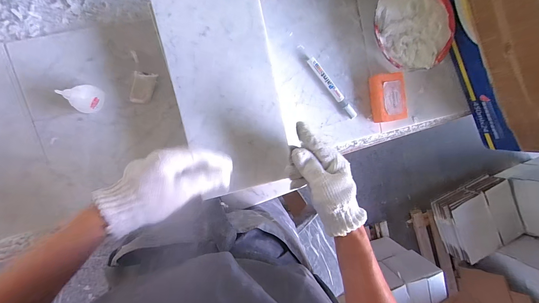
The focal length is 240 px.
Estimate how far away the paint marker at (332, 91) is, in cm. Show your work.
Edges: (308, 58), (354, 117)
Actual size across the line of sight ≈ 14.7 cm
Apparent size = √((354 − 308)² + (117 − 58)²) = 75 px
Depth = focal length × actual size ÷ apparent size = 240 × 14.7 ÷ 75 = 47.0 cm
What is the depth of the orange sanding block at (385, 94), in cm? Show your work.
Edges: (385, 73), (390, 121)
Actual size across the line of sight ≈ 9.8 cm
Apparent size = √((390 − 385)² + (121 − 73)²) = 48 px
Depth = focal length × actual size ÷ apparent size = 240 × 9.8 ÷ 48 = 49.0 cm
